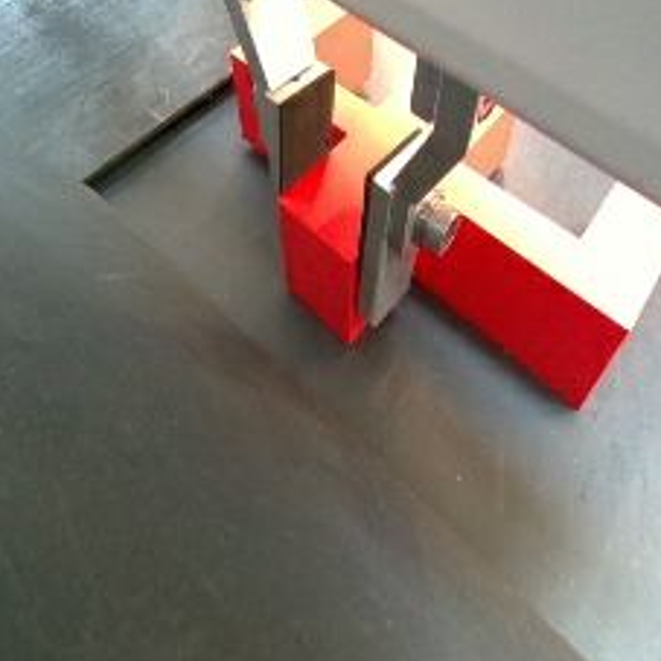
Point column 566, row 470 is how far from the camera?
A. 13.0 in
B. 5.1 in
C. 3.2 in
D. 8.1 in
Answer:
B
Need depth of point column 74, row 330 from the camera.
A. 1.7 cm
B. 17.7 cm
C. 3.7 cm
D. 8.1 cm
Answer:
D
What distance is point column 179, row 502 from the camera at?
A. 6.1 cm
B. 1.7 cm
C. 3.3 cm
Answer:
A
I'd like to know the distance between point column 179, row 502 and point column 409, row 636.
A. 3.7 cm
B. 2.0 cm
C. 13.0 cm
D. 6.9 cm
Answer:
A
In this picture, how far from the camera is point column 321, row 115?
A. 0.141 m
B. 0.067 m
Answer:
A
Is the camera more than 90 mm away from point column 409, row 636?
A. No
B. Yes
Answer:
A
